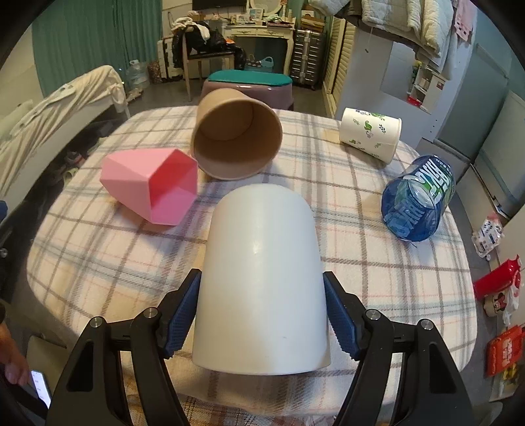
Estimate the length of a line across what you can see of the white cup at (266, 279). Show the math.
Actual size ≈ 5.8 cm
Edges: (200, 279), (323, 279)
Size in the image = 323 − 200 = 123 px
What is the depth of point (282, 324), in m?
0.066
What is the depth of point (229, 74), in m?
0.619
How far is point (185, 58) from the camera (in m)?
1.176
